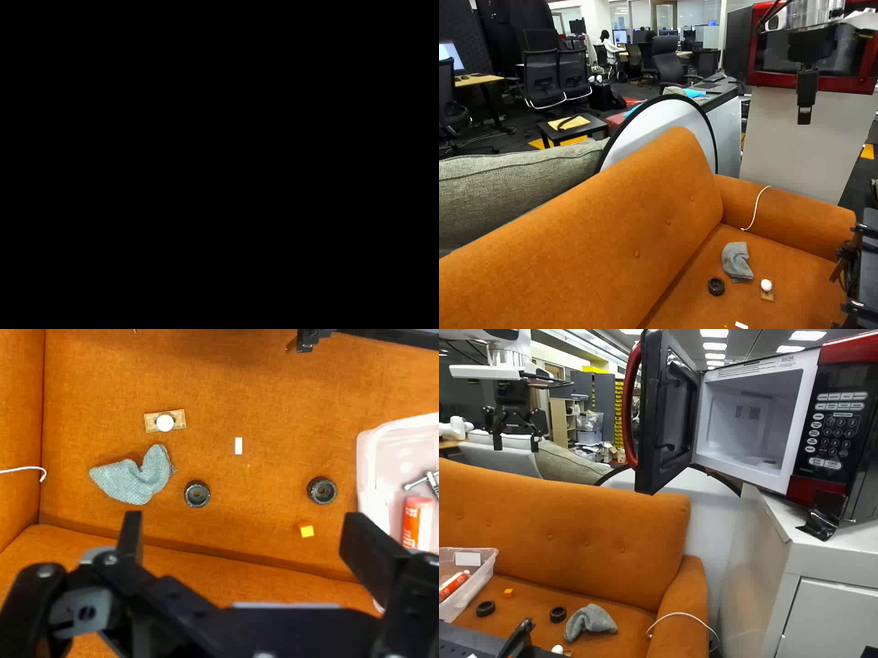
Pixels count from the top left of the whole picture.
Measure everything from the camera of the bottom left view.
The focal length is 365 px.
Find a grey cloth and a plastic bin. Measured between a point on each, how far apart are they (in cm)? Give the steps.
Grey cloth: pixel (136, 479), depth ≈ 79.6 cm
Plastic bin: pixel (367, 484), depth ≈ 72.6 cm
Gap in the image plane ≈ 46.6 cm
Depth gap = 79.6 - 72.6 = 7.0 cm
Distance = √(gap in the image plane² + depth gap²) = √(46.6² + 7.0²) = 47.1 cm
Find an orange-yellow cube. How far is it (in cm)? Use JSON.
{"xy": [306, 530], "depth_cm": 83.4}
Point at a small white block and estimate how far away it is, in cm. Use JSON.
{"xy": [238, 445], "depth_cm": 82.8}
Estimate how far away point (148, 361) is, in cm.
80.4
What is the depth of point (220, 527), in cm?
87.4
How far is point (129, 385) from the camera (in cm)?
81.8
